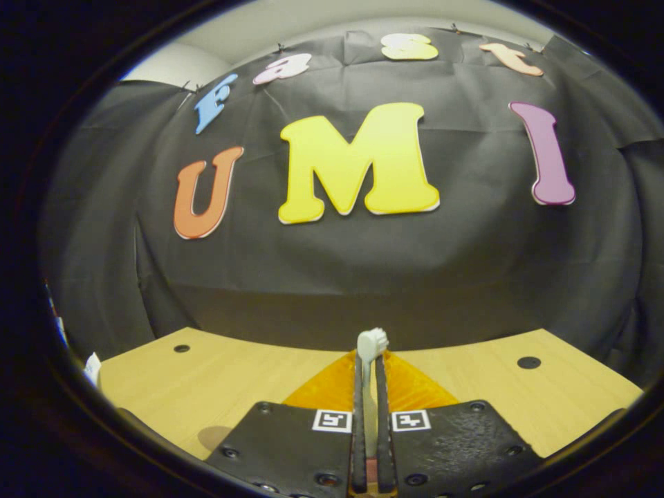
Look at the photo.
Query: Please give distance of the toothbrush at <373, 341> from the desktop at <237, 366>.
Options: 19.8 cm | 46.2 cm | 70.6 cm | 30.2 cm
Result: 46.2 cm
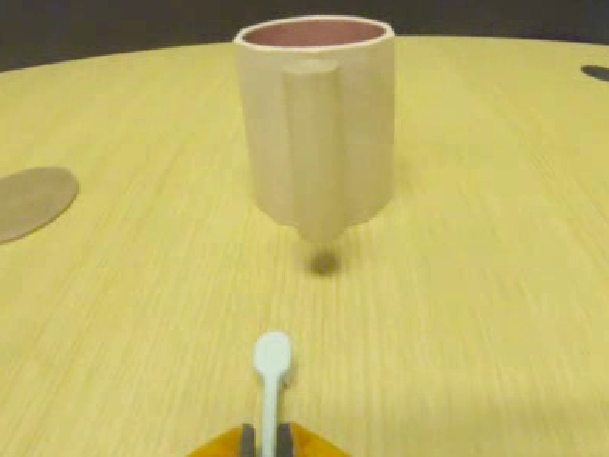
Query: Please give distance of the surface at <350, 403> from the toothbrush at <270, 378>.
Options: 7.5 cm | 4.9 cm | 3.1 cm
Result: 3.1 cm
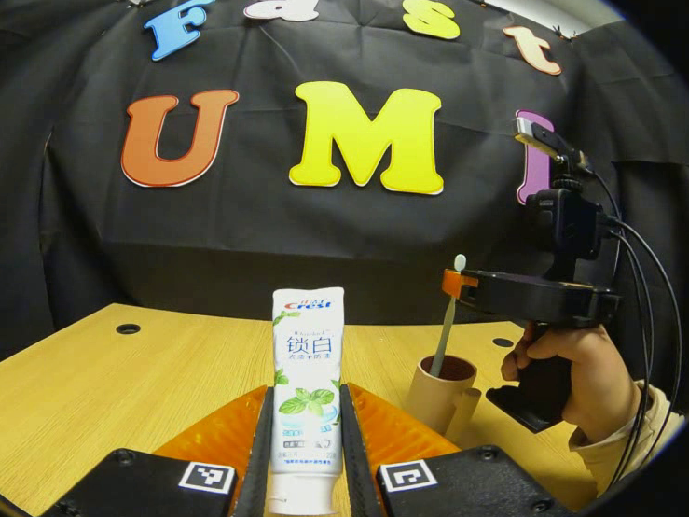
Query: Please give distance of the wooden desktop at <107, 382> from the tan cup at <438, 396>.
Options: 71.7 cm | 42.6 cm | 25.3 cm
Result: 42.6 cm
